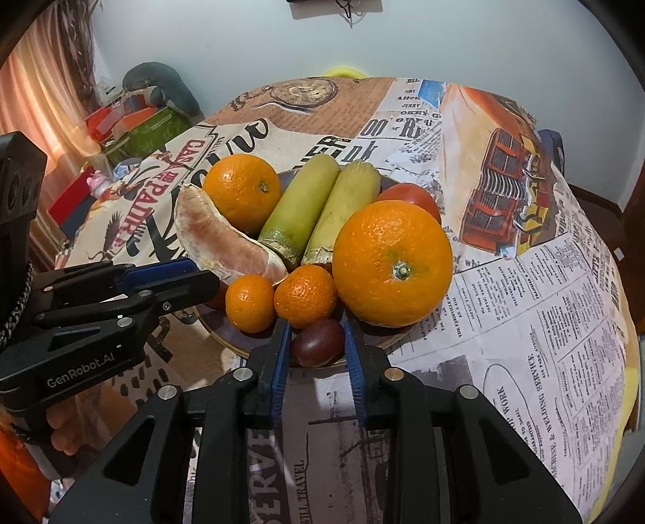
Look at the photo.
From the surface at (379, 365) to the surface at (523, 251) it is 6.7 in.
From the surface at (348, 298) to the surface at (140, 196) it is 12.7 in.
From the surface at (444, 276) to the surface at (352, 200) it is 3.4 in.
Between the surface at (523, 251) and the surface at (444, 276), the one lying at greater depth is the surface at (523, 251).
